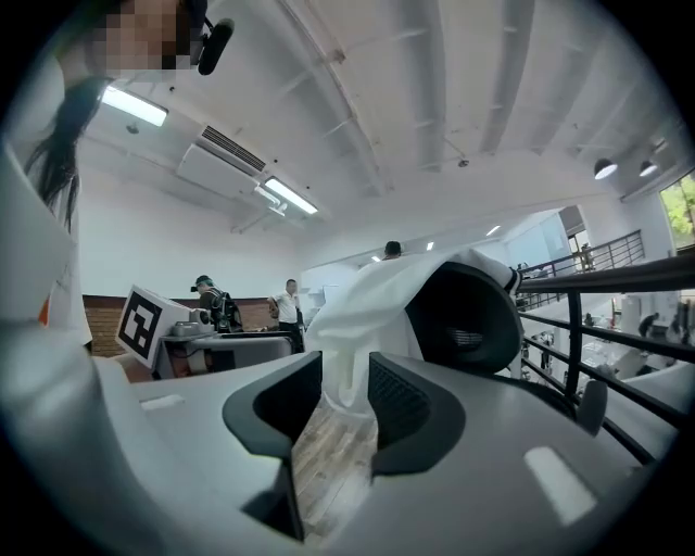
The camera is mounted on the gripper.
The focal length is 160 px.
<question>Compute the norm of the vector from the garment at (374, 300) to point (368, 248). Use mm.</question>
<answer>around 3783 mm</answer>
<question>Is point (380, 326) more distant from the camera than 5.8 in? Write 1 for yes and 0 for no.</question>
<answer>1</answer>
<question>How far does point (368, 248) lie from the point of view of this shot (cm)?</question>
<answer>around 389.1 cm</answer>
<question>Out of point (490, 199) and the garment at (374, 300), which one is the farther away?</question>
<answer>point (490, 199)</answer>
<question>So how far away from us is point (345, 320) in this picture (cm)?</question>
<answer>around 21.1 cm</answer>
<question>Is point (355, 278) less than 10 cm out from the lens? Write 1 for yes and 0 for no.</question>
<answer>0</answer>
